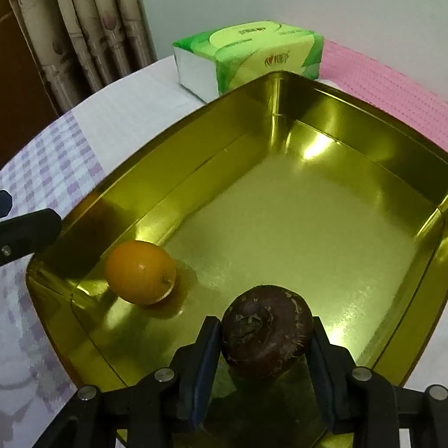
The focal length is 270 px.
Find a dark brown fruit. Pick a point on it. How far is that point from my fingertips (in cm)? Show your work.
Where the fingertips would meet: at (264, 329), depth ≈ 12.9 cm
Dark brown fruit: at (267, 324), depth ≈ 10.1 cm
Ahead = object depth - fingertip depth = 10.1 - 12.9 = -2.8 cm
Right of the fingertips ≈ 0.1 cm
Down from the fingertips ≈ -1.0 cm
Straight-line distance = √(ahead² + right² + down²) = √((-2.8)² + 0.1² + (-1.0)²) = 3.0 cm
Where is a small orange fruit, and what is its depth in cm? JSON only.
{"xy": [139, 270], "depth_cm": 12.6}
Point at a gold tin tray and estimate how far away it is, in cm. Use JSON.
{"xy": [288, 182], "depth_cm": 18.5}
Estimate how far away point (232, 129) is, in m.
0.190
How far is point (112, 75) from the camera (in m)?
0.728
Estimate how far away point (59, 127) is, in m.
0.243
